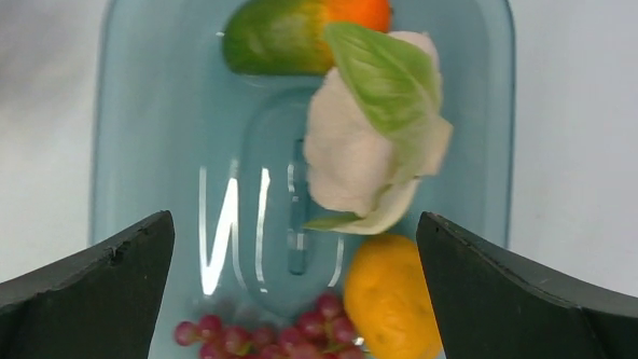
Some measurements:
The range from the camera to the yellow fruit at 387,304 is 0.269 m.
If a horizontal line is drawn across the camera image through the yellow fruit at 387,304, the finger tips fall above it.
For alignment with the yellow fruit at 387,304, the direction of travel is right.
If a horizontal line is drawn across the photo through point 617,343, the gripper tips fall above it.
